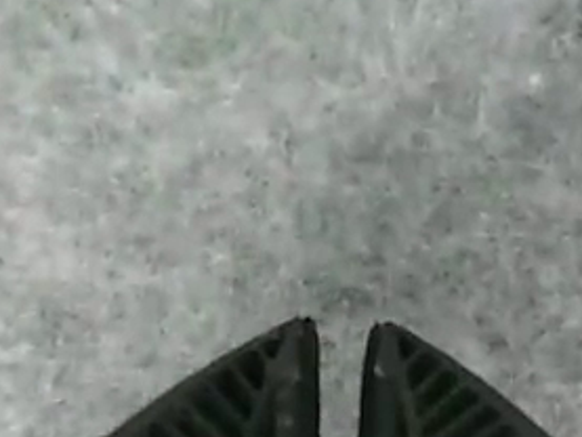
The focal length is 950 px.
In this image, the depth of the point at 265,141 is roughly 13.5cm.
In this image, the depth of the point at 551,19 is roughly 13.3cm.
In this image, the depth of the point at 278,269 is roughly 13.8cm.
